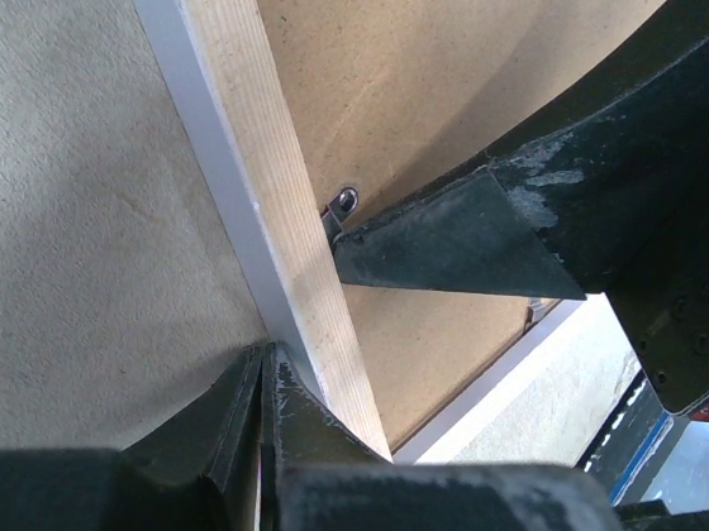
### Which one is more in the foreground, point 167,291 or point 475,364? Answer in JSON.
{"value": "point 167,291"}

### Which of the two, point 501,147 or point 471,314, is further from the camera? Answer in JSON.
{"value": "point 471,314"}

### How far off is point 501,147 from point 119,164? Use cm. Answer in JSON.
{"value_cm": 8.4}

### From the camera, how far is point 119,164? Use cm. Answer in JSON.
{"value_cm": 10.9}

